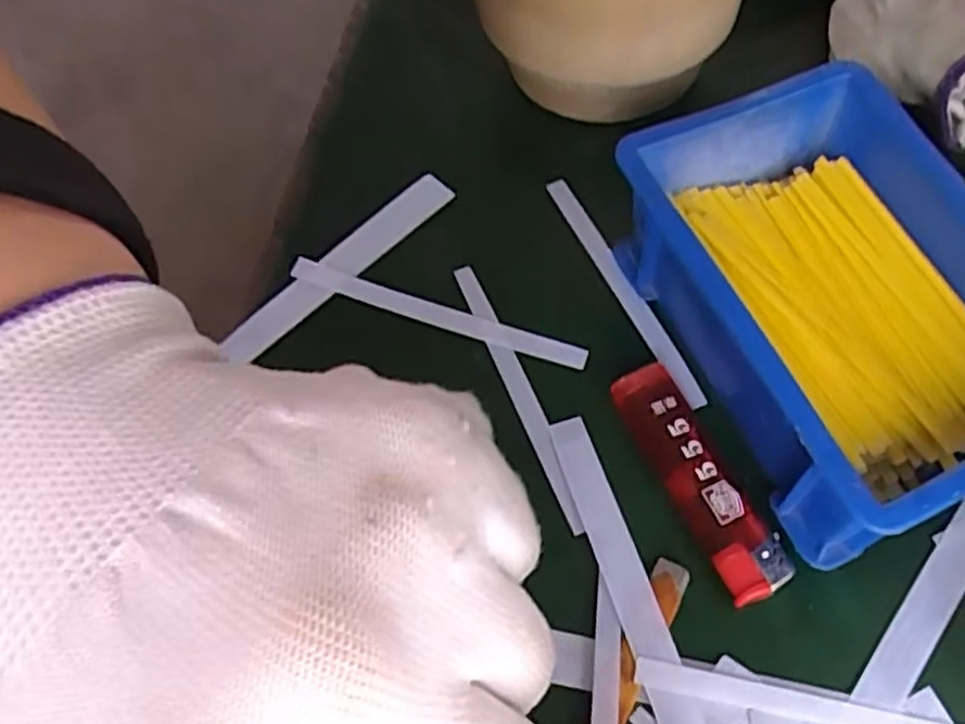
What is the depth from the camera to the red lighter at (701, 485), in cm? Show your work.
Opposite edges: (632, 371), (771, 595)
Physical size parallel to the image plane ≈ 8.5 cm
Size in the image = √((771 - 632)² + (595 - 371)²) = 264 px
Focal length ≈ 780 px
Depth = focal length × physical size / size in the image = 780 × 8.5 / 264 = 25.1 cm
